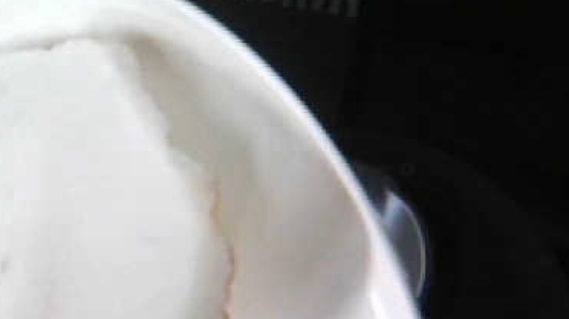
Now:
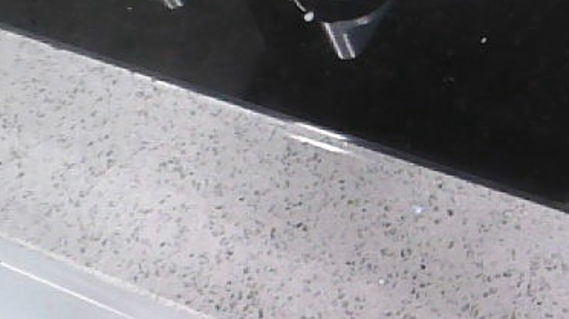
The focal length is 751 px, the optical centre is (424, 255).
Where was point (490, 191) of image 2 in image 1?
out of view
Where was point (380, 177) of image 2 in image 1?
out of view
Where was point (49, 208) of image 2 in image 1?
out of view
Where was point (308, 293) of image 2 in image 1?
out of view
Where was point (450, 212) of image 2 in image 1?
out of view
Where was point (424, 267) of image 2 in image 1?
out of view
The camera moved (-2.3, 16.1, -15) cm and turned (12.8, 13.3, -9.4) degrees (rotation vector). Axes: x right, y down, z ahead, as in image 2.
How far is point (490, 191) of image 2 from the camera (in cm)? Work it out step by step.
In image 1: out of view, so can't triangulate
Depth by eye ≈ 27.9 cm
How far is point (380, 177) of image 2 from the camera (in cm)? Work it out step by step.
In image 1: out of view, so can't triangulate
Depth by eye ≈ 28.7 cm
